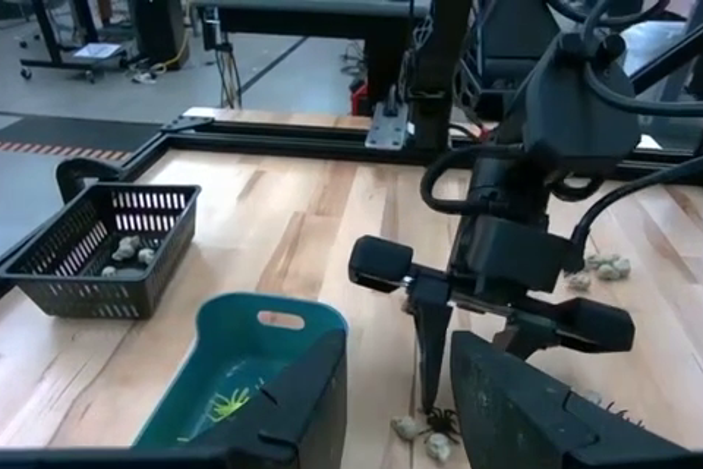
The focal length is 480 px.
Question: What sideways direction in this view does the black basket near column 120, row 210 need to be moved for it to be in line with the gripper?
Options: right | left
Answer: right

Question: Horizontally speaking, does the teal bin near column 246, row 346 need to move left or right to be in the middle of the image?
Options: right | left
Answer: right

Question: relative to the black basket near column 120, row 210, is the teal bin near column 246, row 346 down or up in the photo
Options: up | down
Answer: down

